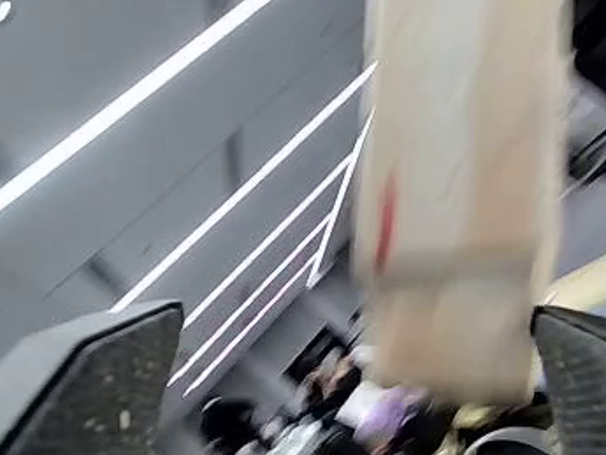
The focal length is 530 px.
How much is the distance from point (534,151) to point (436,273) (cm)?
3.1 cm
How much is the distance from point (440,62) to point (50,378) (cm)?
9.4 cm
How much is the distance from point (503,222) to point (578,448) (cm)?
4.6 cm
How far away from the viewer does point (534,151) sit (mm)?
106 mm
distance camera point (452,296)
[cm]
10.6 cm
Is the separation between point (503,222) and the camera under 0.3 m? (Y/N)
Y
